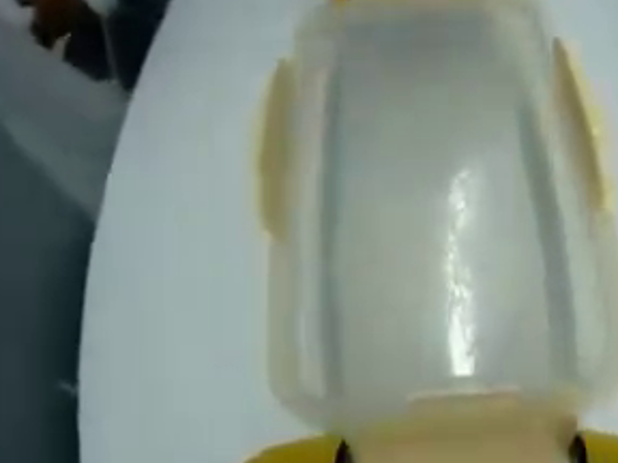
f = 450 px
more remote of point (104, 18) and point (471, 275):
Point (104, 18).
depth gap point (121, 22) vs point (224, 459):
47.1 cm.
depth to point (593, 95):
20.1 cm.
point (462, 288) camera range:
15.7 cm.
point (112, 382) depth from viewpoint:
23.0 cm.
